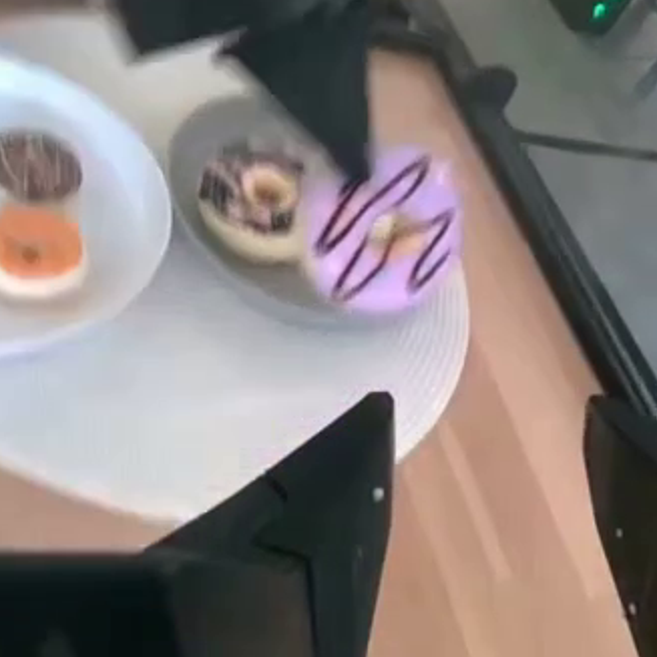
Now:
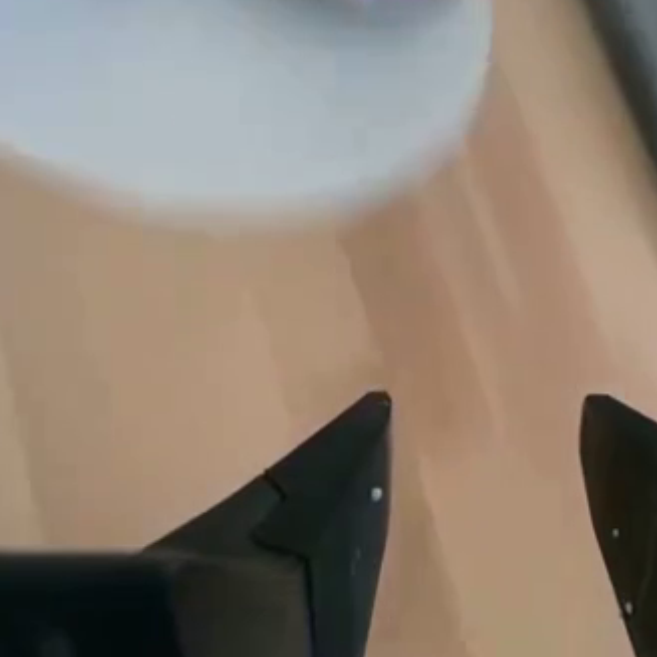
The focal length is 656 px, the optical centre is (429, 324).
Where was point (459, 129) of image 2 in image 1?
[442, 395]
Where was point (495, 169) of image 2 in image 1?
[475, 429]
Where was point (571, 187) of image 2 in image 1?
[546, 437]
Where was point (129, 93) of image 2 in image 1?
[157, 398]
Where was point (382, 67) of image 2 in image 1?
[373, 347]
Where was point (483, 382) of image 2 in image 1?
[473, 645]
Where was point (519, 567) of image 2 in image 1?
out of view
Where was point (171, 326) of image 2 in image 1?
hidden
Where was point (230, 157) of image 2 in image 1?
[240, 446]
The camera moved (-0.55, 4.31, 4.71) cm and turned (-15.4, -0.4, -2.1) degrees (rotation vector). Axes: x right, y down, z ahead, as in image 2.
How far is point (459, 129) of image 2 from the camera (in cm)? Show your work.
Match in image 1: (442, 395)
Lens distortion: small
Corrected for the turn = (442, 395) rotated by (15.4, 0.4, 2.1) degrees = (447, 218)
Disparity in y = 218 - 129 = 89 px
Pixels from centre = 218 - 324 = -106 px
Depth = (focal length * move down - pixels from centre * move ahead) / disparity = (656 * 4.31 - (-106) * 4.71) / 89 = (2827.36 - (-499.26)) / 89 = 3326.62 / 89 = 37.4 cm
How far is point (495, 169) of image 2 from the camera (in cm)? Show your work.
Match in image 1: (475, 429)
Lens distortion: small
Corrected for the turn = (475, 429) rotated by (15.4, 0.4, 2.1) degrees = (479, 253)
Disparity in y = 253 - 169 = 84 px
Pixels from centre = 253 - 324 = -71 px
Depth = (focal length * move down - pixels from centre * move ahead) / disparity = (656 * 4.31 - (-71) * 4.71) / 84 = (2827.36 - (-334.41)) / 84 = 3161.77 / 84 = 37.6 cm
